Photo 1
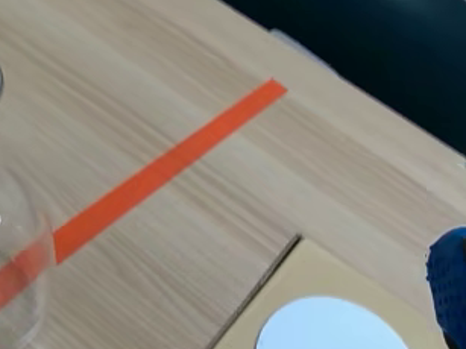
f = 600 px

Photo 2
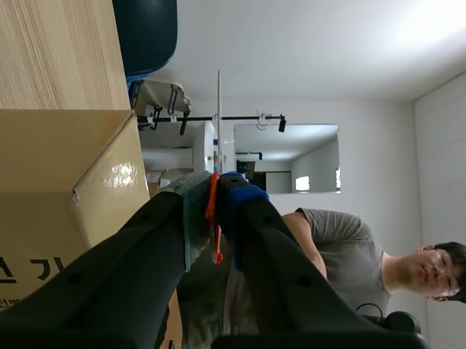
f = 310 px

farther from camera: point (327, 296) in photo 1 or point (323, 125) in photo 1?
point (323, 125) in photo 1
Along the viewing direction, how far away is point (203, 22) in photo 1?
58.9 centimeters
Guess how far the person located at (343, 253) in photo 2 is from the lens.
97.1 centimeters
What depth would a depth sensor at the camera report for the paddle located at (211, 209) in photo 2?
11.9 centimeters
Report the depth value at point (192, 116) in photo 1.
48.7 centimeters
